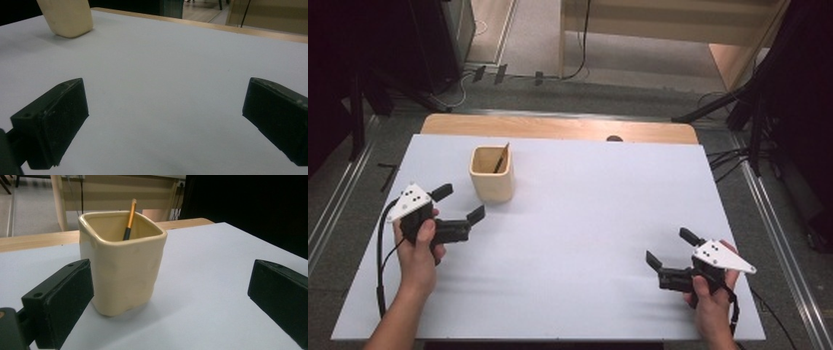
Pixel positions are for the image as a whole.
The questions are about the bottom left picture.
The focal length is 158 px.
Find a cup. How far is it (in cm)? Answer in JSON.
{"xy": [121, 265], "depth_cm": 15.8}
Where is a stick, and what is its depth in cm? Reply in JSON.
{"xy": [130, 219], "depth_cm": 21.6}
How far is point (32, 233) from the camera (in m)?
1.634
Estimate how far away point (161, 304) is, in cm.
24.1
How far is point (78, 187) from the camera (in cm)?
131.3
